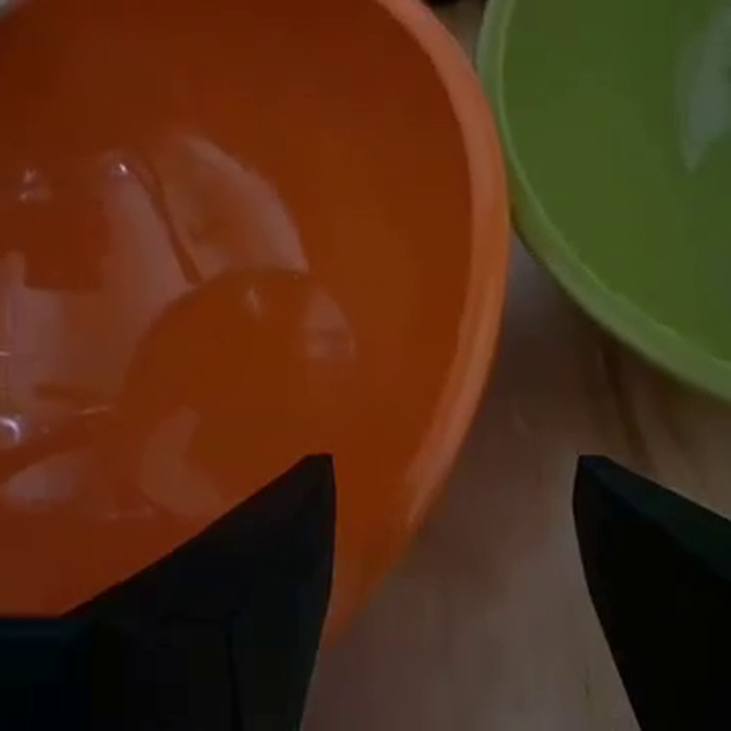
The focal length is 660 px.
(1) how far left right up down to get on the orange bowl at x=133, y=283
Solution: 9.9 cm left, then 0.4 cm up
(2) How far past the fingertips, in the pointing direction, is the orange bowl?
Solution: approx. 12.5 cm
